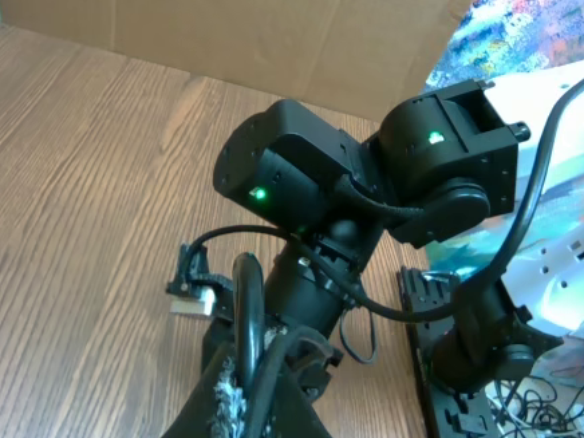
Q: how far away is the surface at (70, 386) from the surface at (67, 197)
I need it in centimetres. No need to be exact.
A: 25 centimetres or so.
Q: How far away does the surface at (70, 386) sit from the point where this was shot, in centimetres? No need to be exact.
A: Somewhere near 39 centimetres.
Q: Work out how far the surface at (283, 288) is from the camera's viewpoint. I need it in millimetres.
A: I'd say 285 millimetres.
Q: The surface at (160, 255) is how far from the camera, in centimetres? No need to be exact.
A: I'd say 53 centimetres.
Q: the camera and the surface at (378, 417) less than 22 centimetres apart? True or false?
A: false
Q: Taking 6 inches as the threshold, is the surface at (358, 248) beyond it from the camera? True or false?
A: true
